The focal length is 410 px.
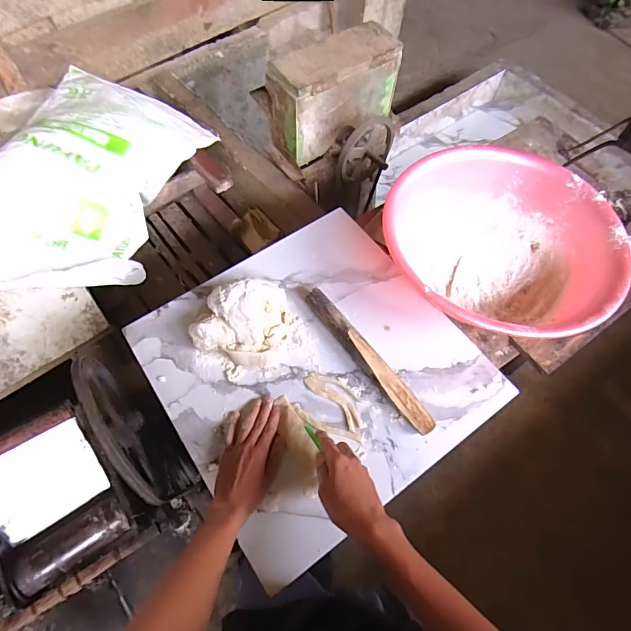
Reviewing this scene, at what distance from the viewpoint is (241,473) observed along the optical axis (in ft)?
1.912

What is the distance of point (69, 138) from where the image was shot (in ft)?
3.127

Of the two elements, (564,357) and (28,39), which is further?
(28,39)

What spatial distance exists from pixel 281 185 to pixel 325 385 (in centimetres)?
72.0

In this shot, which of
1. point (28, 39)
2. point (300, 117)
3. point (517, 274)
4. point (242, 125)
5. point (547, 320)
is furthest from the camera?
point (242, 125)

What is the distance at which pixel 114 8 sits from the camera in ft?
4.189

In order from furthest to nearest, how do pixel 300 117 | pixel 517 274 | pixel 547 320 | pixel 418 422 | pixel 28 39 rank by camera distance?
pixel 28 39 → pixel 300 117 → pixel 517 274 → pixel 547 320 → pixel 418 422

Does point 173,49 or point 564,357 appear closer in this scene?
point 564,357

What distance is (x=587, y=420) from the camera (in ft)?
4.916

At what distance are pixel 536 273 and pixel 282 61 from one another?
751 millimetres

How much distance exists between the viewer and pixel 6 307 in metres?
0.960

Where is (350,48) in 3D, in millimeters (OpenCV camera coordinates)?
(88, -670, 1031)

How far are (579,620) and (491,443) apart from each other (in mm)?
531

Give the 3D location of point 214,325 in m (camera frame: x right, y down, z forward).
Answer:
(-0.166, 0.017, 0.676)

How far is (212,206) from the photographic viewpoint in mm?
1263

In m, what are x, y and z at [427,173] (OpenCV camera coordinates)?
(0.222, -0.281, 0.814)

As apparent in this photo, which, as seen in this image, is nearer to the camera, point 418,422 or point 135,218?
point 418,422

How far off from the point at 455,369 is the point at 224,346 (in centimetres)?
39.5

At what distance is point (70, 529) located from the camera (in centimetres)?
56.9

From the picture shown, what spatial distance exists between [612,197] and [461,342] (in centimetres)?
54.2

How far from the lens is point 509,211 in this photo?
2.802 feet

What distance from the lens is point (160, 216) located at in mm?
1313

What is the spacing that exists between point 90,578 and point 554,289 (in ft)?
2.910
